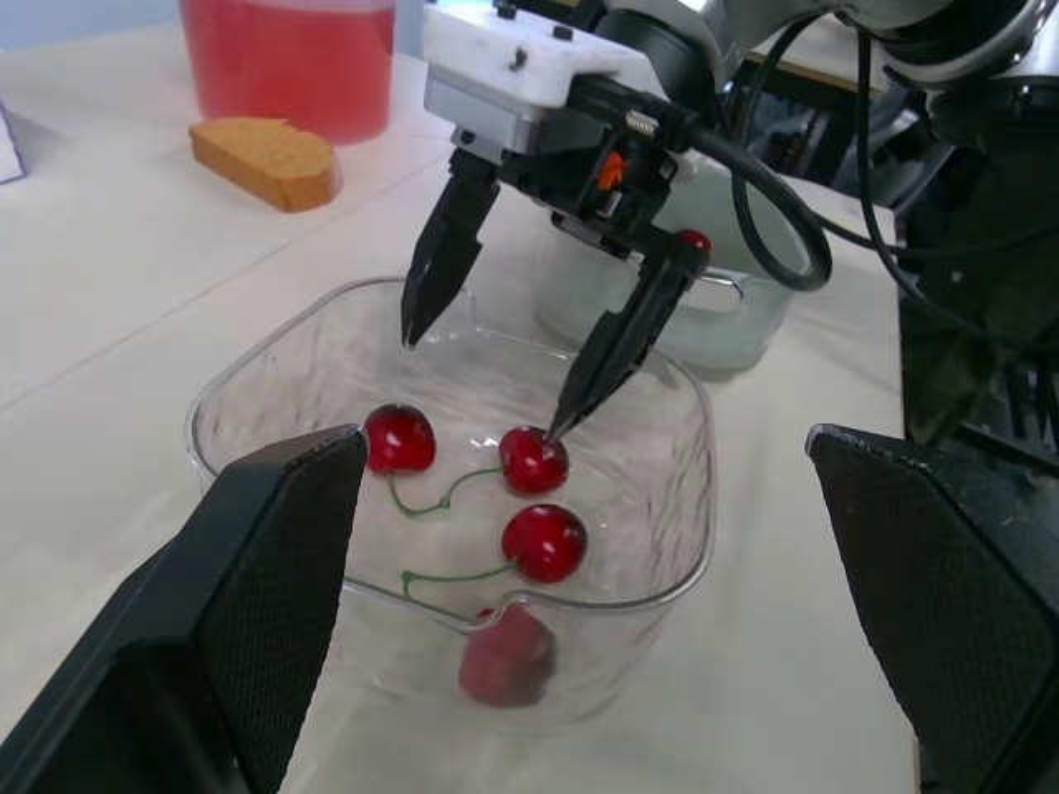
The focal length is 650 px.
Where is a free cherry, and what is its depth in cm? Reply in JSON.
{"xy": [546, 538], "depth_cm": 24.4}
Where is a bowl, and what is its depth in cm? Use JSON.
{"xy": [641, 487], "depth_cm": 31.2}
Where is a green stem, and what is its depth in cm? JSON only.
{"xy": [447, 500], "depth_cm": 28.1}
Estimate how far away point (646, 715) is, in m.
0.227
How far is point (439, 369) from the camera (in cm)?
34.5
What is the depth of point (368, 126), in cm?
55.5
